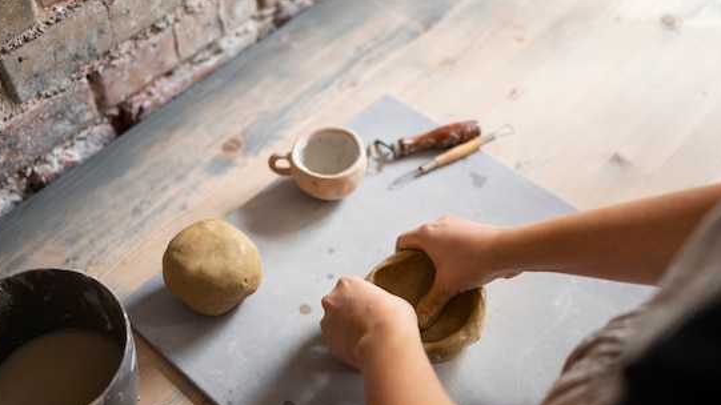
The depth of the point at <324, 101> is 1.33 metres.
Depth comparison of the white ceramic mug and the gray bucket: the farther is the white ceramic mug.
The distance from the camera to the red brick located at <33, 133> is 1.18 metres.
The depth of the pottery tool located at <452, 155> is 1.23 metres.
The distance separating the white ceramic mug located at <324, 163> and the red brick located at <33, 133> is roughly 0.35 metres.
distance from the point at <344, 240> to the gray bucket located at <8, 333> is roughly 0.39 metres
The point at <679, 11> is at a depth of 1.45 metres.
